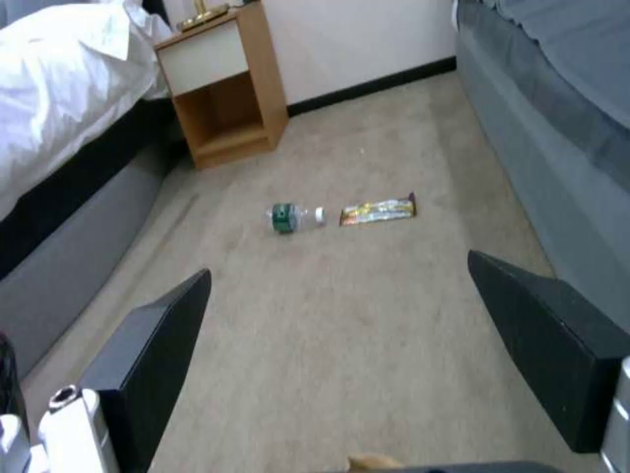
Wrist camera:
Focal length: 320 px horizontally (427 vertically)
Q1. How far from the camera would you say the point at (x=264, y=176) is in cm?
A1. roughly 125.6 centimetres

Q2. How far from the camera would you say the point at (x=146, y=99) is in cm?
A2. roughly 127.6 centimetres

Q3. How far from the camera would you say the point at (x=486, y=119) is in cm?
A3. roughly 87.5 centimetres

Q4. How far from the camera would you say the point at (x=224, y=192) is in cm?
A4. roughly 126.6 centimetres

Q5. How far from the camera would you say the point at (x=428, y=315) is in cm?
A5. roughly 61.1 centimetres

